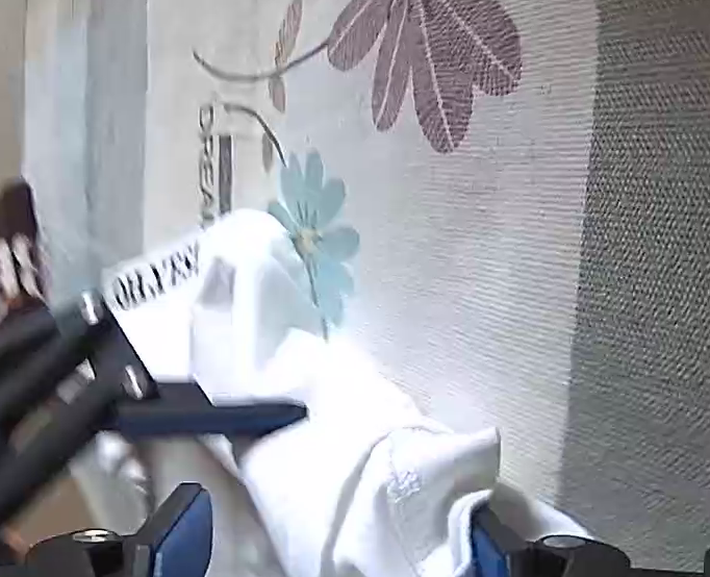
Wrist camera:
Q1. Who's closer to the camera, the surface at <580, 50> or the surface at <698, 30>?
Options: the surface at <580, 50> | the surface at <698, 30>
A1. the surface at <698, 30>

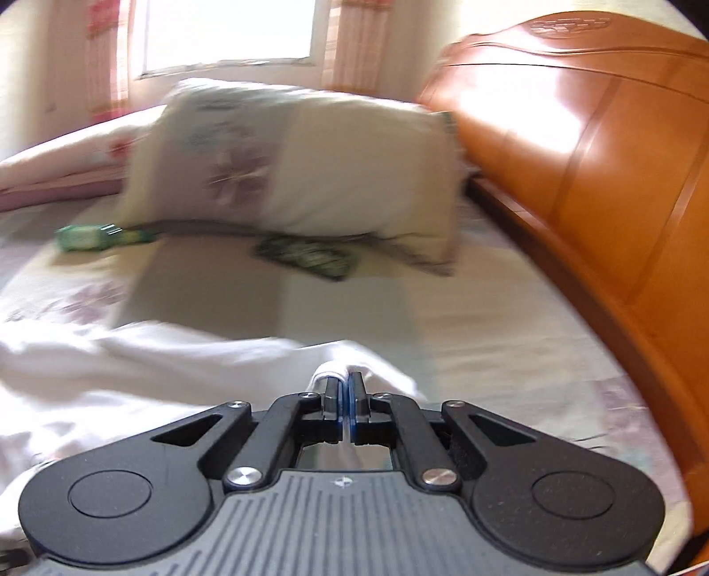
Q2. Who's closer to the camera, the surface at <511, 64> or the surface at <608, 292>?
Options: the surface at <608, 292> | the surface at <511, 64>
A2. the surface at <608, 292>

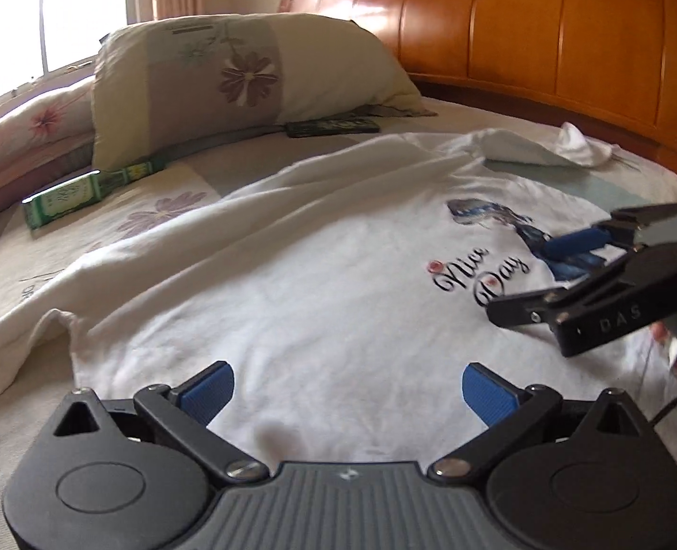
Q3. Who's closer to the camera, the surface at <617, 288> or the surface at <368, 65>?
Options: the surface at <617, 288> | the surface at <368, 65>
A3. the surface at <617, 288>

